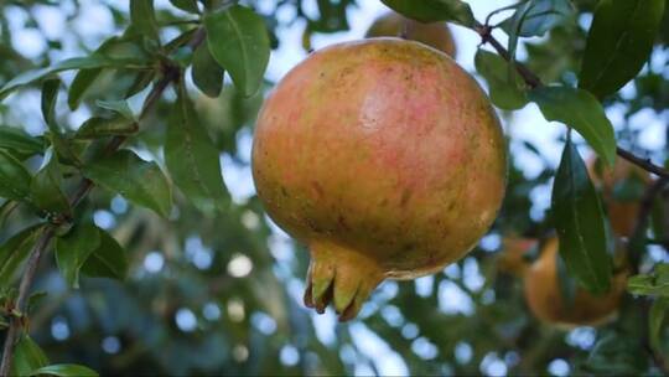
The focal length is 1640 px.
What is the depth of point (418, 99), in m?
0.54
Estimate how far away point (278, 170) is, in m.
0.54
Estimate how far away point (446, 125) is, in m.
0.53
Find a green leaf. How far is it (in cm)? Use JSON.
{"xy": [580, 223], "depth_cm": 61.0}
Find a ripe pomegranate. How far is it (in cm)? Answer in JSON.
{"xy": [377, 165], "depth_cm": 52.5}
